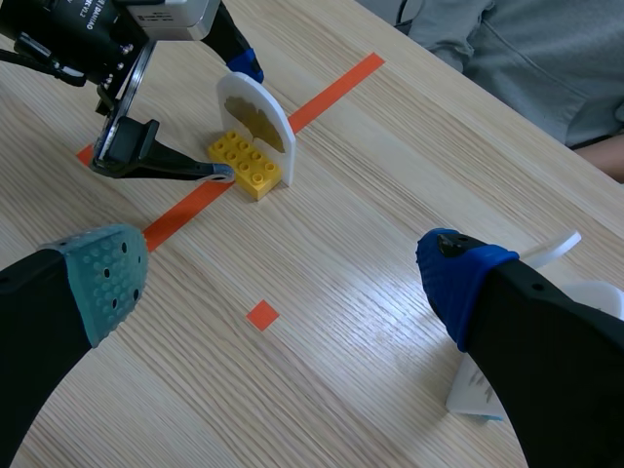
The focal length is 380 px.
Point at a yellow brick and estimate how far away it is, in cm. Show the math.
Pixel: (258, 175)
Opposite edges: (219, 140), (272, 187)
Size in pixels = √((272 − 219)² + (187 − 140)²) = 71 px
True size ≈ 6.6 cm
Depth = focal length × true size / size in pixels = 380 × 6.6 / 71 = 35.3 cm
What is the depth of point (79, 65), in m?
0.229
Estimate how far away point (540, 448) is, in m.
0.076
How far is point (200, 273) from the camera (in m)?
0.325
